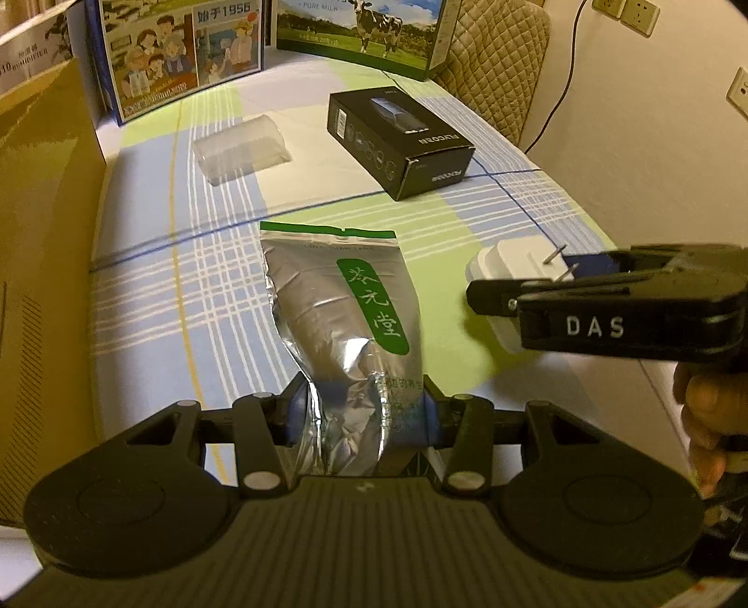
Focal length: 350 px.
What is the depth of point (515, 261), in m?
0.173
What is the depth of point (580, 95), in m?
0.636
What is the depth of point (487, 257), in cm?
18.2
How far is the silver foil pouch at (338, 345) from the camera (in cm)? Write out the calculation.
Actual size ~ 5.4 cm
Edge pixels: (290, 352), (419, 335)
Size in pixels = sqrt((419 - 290)**2 + (352 - 335)**2) = 130 px
Distance from the camera = focal length * actual size / size in pixels = 350 * 5.4 / 130 = 14.5 cm
